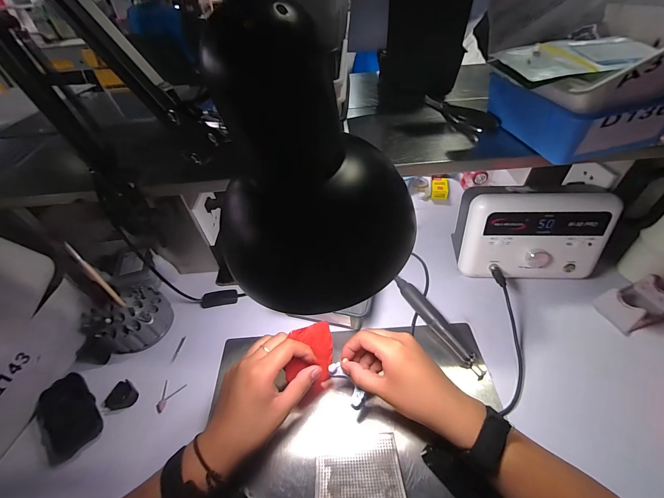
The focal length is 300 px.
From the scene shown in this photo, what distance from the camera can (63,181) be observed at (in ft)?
2.884

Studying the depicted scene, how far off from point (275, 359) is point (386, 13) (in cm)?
52.7

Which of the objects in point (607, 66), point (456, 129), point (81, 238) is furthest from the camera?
point (81, 238)

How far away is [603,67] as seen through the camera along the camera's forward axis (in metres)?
0.288

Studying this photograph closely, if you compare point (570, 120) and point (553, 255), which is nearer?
point (570, 120)

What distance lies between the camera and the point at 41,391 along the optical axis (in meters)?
0.418

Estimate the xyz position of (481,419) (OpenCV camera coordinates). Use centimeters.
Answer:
(15.4, 17.6, 30.5)

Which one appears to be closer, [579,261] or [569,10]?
[569,10]

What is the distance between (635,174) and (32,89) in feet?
2.494

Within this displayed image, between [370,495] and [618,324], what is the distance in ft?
1.460

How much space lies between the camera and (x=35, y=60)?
0.265 meters

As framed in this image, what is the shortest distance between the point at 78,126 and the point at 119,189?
82 millimetres

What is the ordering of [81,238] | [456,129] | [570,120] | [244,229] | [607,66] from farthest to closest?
[81,238]
[456,129]
[570,120]
[607,66]
[244,229]

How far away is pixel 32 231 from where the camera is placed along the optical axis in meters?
0.600

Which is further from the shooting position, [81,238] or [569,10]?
[81,238]

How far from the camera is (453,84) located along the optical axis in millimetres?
542

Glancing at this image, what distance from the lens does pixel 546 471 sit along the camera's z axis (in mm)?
283

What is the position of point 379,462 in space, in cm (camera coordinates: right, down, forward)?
(5.6, 25.5, 35.4)

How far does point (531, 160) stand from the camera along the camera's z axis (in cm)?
37.8

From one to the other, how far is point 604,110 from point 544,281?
308mm

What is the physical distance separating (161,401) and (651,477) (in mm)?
621

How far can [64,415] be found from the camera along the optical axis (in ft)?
1.332

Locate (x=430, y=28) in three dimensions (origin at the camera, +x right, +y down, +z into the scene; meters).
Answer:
(0.172, -0.384, 0.514)
